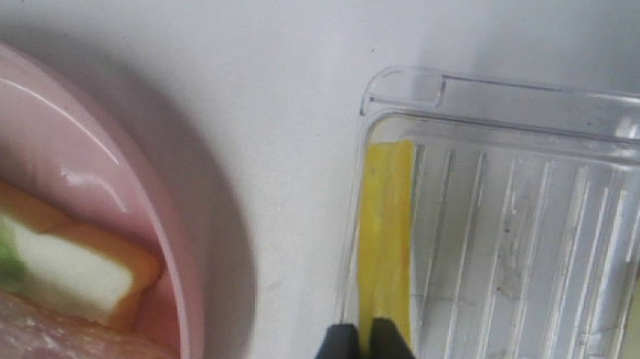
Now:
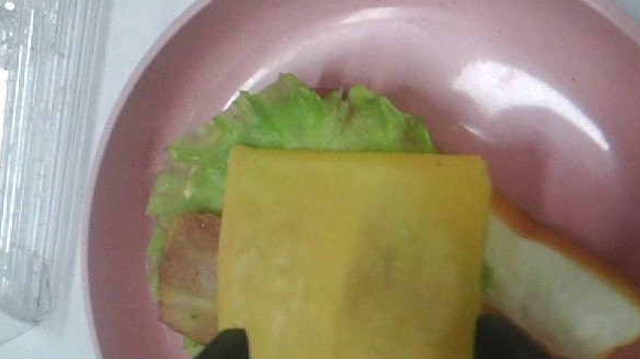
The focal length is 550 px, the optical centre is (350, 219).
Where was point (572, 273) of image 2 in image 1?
[78, 254]
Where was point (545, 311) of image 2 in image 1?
[67, 286]
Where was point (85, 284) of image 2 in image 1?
out of view
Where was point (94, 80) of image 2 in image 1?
out of view
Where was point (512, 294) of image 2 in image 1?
[42, 279]
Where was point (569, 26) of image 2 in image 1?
[25, 74]
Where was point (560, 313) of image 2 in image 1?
[77, 285]
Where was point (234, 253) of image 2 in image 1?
out of view
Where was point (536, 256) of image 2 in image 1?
[51, 246]
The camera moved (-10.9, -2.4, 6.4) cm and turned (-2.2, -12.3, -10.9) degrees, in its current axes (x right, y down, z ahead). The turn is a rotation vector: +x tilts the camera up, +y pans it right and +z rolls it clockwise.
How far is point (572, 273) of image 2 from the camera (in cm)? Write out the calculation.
Same point in image 1: (78, 254)
Lens distortion: small
Corrected for the turn = (78, 254) rotated by (2.2, 12.3, 10.9) degrees = (213, 194)
Parallax in x = 213 − 572 = -359 px
Pixels from centre = 213 − 350 = -137 px
Depth = (focal length × move right − pixels from centre × move ahead) ÷ parallax = (550 × (-10.9) − (-137) × 6.4) ÷ (-359) = (-5995 − (-876.8)) ÷ (-359) = -5118.2 ÷ (-359) = 14.3 cm
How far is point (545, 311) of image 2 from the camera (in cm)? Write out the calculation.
Same point in image 1: (67, 286)
Lens distortion: small
Corrected for the turn = (67, 286) rotated by (2.2, 12.3, 10.9) degrees = (198, 221)
Parallax in x = 198 − 545 = -347 px
Pixels from centre = 198 − 350 = -152 px
Depth = (focal length × move right − pixels from centre × move ahead) ÷ parallax = (550 × (-10.9) − (-152) × 6.4) ÷ (-347) = (-5995 − (-972.8)) ÷ (-347) = -5022.2 ÷ (-347) = 14.5 cm
